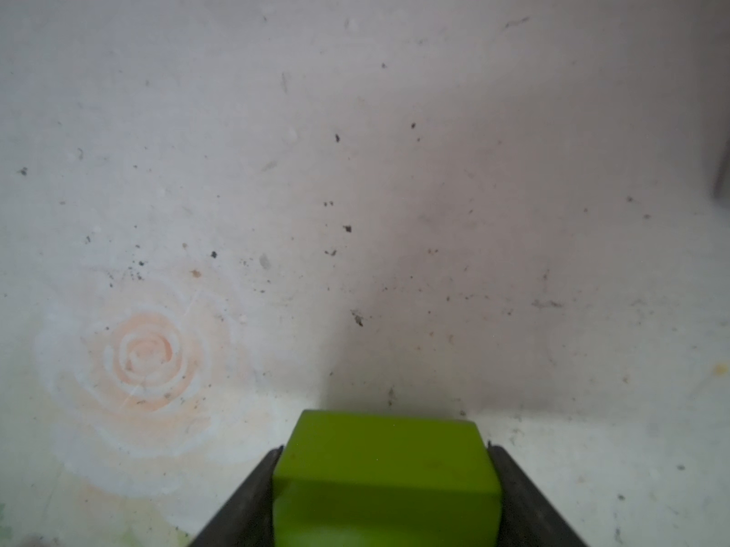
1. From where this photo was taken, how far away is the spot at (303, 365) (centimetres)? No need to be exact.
around 12 centimetres
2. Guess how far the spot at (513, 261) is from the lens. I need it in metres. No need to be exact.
around 0.10 metres
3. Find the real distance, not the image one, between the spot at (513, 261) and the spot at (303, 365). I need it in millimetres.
around 86 millimetres
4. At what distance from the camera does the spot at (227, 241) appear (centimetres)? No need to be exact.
around 12 centimetres
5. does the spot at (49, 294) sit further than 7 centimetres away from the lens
yes
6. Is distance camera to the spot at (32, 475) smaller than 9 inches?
yes
